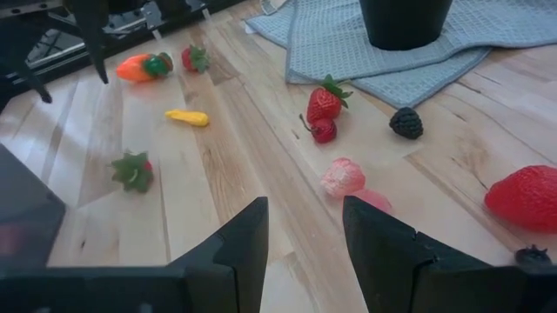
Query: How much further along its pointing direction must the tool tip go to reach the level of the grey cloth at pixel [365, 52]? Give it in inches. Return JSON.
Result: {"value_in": 10.5}
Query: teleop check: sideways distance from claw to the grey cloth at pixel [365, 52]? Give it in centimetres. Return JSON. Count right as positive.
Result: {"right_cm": 9.3}
